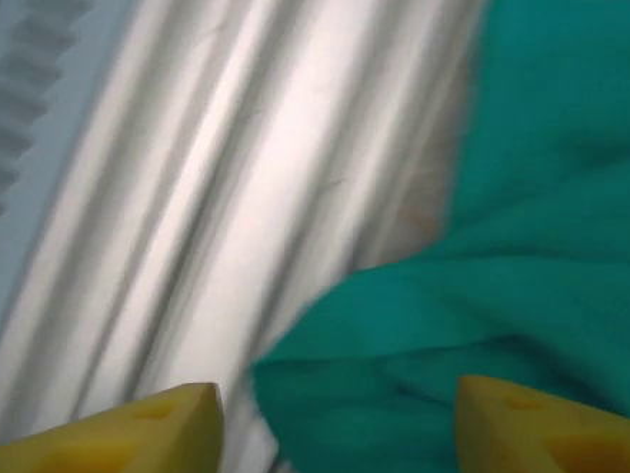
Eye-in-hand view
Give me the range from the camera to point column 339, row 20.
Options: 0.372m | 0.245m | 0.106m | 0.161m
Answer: 0.161m
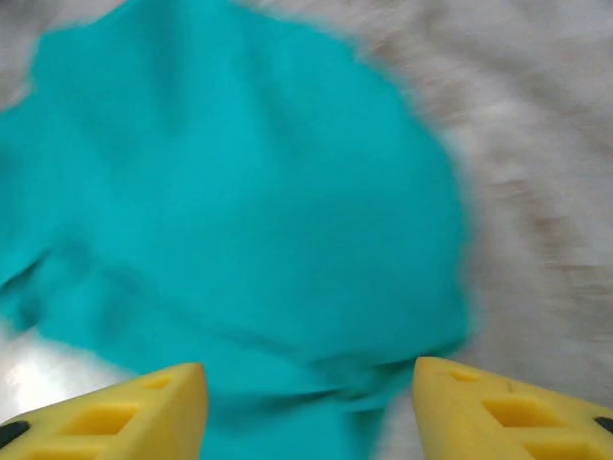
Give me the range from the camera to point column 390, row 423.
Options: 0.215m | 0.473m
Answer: 0.215m
